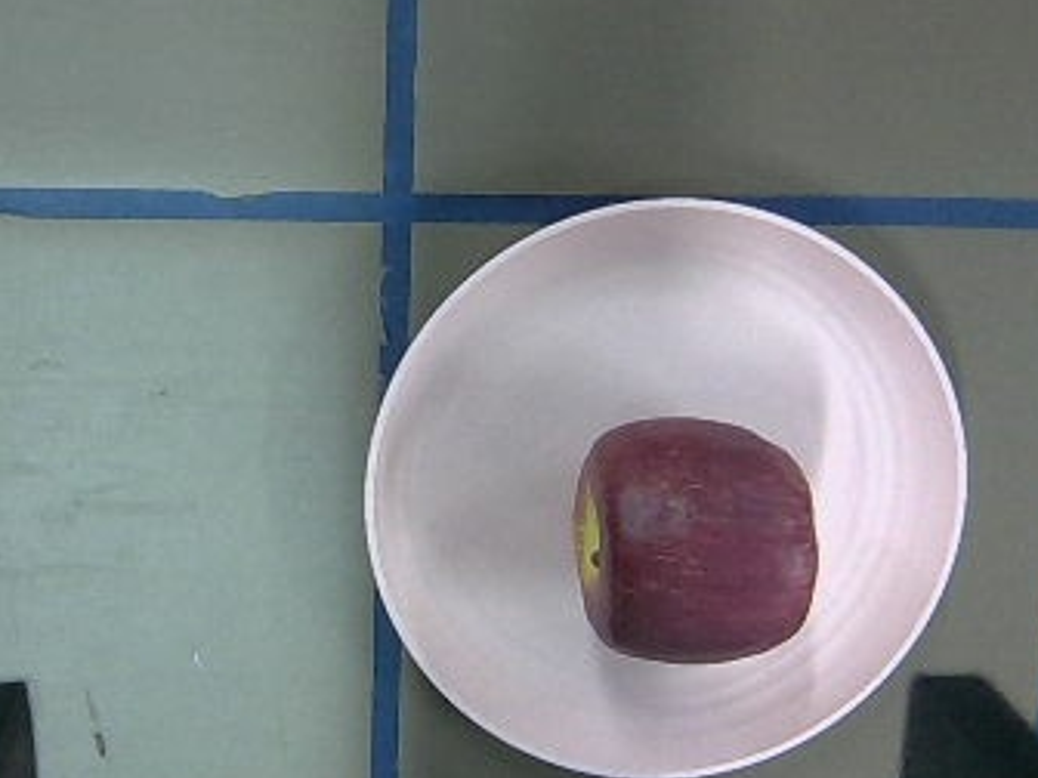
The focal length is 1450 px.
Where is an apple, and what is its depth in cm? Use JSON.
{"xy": [696, 532], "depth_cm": 41.8}
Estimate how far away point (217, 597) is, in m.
0.506
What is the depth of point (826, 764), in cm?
52.2
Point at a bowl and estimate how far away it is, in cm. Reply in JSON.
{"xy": [634, 310], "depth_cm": 48.3}
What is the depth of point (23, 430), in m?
0.493
